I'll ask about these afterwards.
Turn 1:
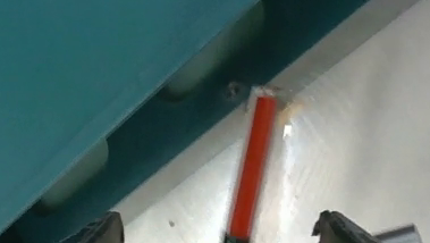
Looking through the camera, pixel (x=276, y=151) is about 12.5 inches away.
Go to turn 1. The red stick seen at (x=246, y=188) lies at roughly 8.5 inches from the camera.
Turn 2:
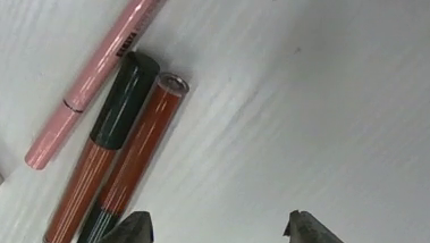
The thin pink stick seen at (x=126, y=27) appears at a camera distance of 7.0 inches.
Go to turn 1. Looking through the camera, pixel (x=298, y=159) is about 12.3 inches away.
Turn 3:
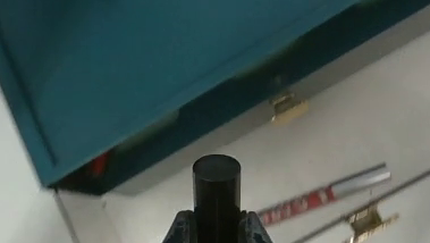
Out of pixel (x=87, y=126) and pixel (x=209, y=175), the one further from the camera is pixel (x=87, y=126).
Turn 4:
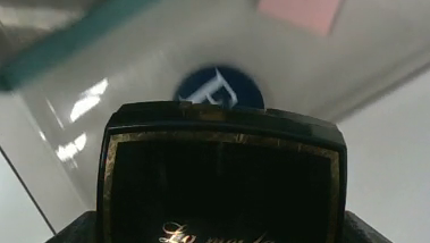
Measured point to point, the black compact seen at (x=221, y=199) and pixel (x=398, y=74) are 10.6 inches apart.
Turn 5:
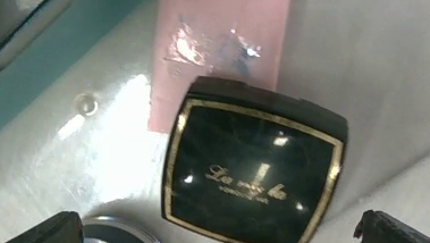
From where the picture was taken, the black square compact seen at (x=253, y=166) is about 7.3 inches away.
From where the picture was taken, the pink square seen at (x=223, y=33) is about 7.8 inches away.
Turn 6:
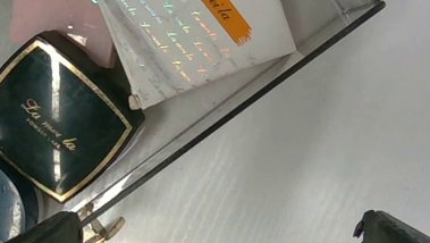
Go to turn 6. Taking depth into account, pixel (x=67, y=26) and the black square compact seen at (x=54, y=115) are 1.7 inches apart.
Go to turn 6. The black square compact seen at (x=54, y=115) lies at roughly 9.1 inches from the camera.
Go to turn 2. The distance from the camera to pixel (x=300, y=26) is 7.1 inches.
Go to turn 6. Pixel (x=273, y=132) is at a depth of 10.0 inches.
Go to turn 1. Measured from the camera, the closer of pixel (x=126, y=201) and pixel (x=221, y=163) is pixel (x=126, y=201).
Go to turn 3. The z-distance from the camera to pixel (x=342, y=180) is 16.2 inches.
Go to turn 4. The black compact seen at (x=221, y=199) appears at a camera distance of 4.9 inches.
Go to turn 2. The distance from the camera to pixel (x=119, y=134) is 7.6 inches.
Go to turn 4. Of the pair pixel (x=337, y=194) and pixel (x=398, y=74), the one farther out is pixel (x=398, y=74).
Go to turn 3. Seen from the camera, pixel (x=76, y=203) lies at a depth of 18.7 inches.
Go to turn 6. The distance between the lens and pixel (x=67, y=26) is 9.5 inches.
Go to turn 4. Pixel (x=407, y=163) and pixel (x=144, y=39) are 8.3 inches apart.
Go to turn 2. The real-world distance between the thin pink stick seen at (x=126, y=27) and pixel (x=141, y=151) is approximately 1.9 inches.
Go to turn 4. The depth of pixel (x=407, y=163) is 13.9 inches.
